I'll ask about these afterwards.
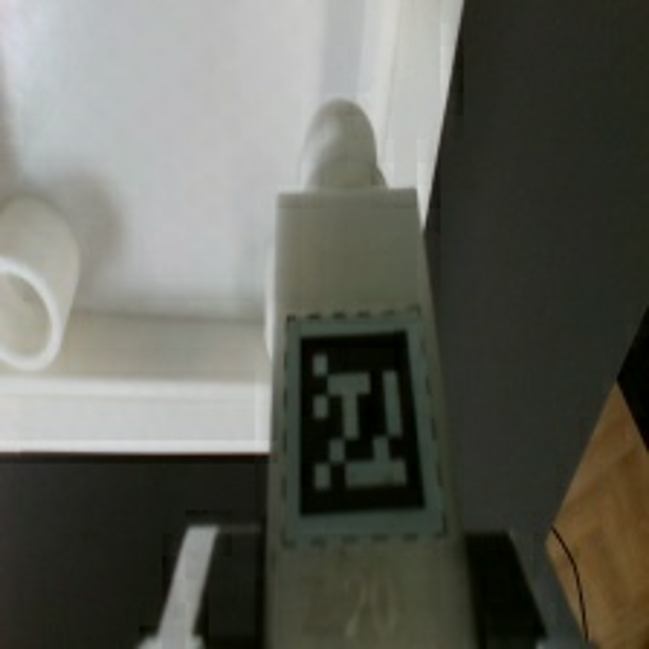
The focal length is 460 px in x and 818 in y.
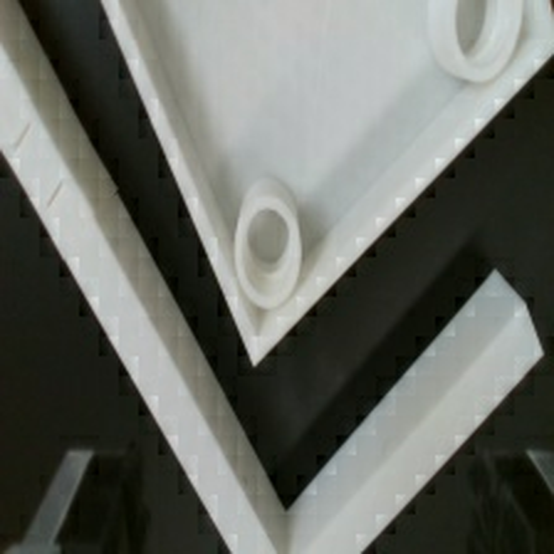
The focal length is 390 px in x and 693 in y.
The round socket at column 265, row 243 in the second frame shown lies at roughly twenty-two centimetres from the camera.
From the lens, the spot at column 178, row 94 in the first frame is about eighteen centimetres away.
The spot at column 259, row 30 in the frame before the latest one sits eighteen centimetres from the camera.
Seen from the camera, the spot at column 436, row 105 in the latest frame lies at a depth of twenty centimetres.
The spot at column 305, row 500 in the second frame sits twenty-four centimetres from the camera.
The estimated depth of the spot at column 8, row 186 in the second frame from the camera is twenty-one centimetres.
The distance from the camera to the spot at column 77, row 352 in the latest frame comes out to twenty-three centimetres.
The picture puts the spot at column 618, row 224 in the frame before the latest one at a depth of twenty-three centimetres.
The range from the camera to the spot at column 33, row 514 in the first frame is twenty-six centimetres.
